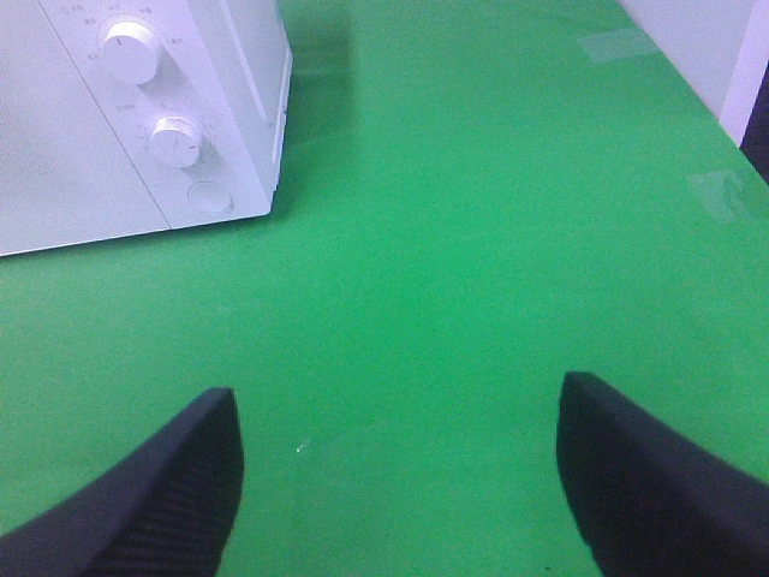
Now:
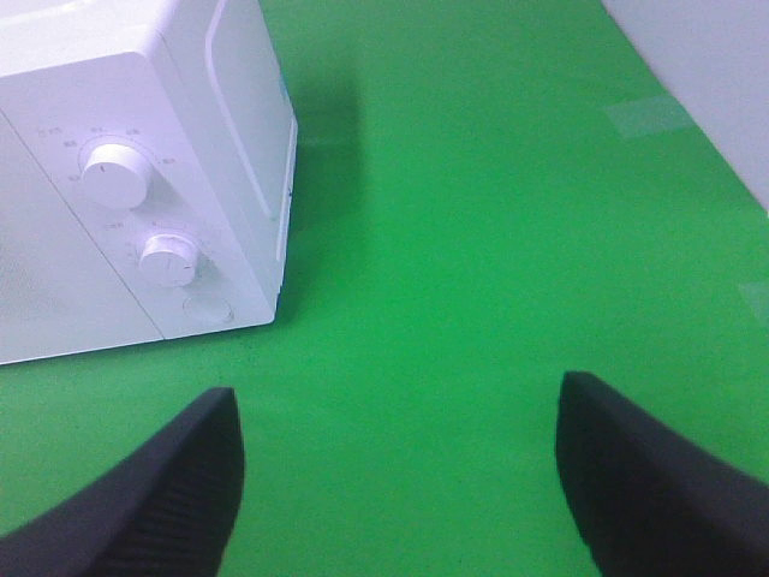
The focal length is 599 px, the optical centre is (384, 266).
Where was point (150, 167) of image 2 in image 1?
[160, 47]
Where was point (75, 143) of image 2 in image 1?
[94, 21]
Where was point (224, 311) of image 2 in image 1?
[224, 201]
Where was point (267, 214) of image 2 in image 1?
[263, 119]
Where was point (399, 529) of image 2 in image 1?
[380, 368]
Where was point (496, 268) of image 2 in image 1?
[473, 169]
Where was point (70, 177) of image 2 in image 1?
[89, 55]
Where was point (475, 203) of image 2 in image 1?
[455, 118]
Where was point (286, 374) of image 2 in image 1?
[281, 255]
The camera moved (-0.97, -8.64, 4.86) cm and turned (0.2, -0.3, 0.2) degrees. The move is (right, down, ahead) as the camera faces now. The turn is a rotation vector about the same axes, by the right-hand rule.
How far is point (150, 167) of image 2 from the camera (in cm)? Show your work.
Match in image 1: (160, 47)
Lens distortion: small
Without the rotation = (160, 47) rotated by (-0.2, 0.3, -0.2) degrees = (163, 51)
Shift in y = 51 - 167 = -116 px
Pixels from centre = 51 - 266 = -215 px
Depth = (focal length * move down - pixels from centre * move ahead) / shift = (599 * (-8.64) - (-215) * 4.86) / (-116) = (-5175.36 - (-1044.9)) / (-116) = -4130.46 / (-116) = 35.6 cm
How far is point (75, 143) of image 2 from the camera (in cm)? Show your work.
Match in image 1: (94, 21)
Lens distortion: small
Without the rotation = (94, 21) rotated by (-0.2, 0.3, -0.2) degrees = (97, 25)
Shift in y = 25 - 143 = -118 px
Pixels from centre = 25 - 266 = -241 px
Depth = (focal length * move down - pixels from centre * move ahead) / shift = (599 * (-8.64) - (-241) * 4.86) / (-118) = (-5175.36 - (-1171.26)) / (-118) = -4004.1 / (-118) = 33.9 cm
